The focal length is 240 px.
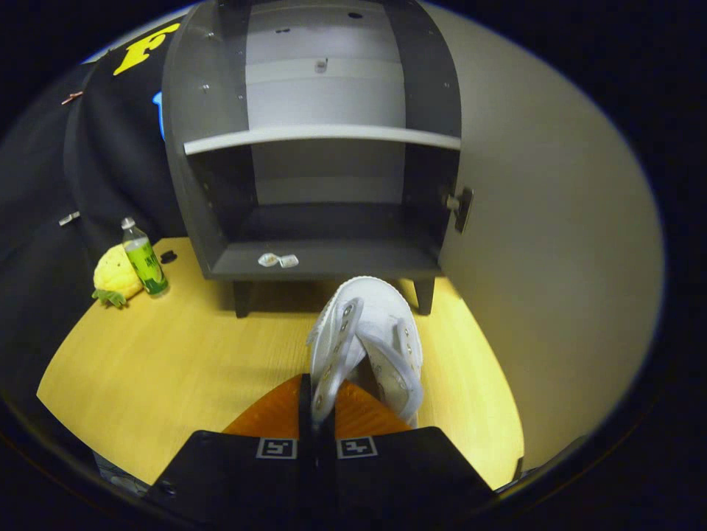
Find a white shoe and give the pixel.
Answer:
[370, 336]

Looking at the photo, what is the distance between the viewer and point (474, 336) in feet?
1.213

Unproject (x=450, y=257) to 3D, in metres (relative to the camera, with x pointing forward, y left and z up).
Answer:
(0.314, -0.134, 0.013)

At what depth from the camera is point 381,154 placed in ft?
1.618

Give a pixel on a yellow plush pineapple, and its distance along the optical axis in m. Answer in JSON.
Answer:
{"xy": [115, 276], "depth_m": 0.319}

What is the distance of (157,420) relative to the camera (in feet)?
0.605

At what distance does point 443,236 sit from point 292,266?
0.742ft

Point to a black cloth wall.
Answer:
(83, 169)

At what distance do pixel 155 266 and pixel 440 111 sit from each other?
0.606 meters

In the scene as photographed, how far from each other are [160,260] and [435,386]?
27.69 inches

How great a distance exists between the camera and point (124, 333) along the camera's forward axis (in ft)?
0.963

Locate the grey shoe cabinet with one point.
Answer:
(311,140)

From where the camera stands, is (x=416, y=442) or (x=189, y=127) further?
(x=189, y=127)

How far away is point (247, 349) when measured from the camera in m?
0.323

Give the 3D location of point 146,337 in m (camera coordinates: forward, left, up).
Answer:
(0.302, 0.374, -0.150)

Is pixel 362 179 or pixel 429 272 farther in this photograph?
pixel 362 179

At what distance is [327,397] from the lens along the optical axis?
0.349 feet

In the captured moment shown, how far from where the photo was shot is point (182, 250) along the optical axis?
1.796 ft

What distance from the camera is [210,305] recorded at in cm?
39.2

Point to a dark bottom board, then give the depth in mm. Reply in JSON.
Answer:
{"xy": [348, 259], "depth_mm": 343}

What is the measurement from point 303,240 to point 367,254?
107 mm

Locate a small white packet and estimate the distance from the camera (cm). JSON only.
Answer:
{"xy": [274, 259], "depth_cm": 33.0}
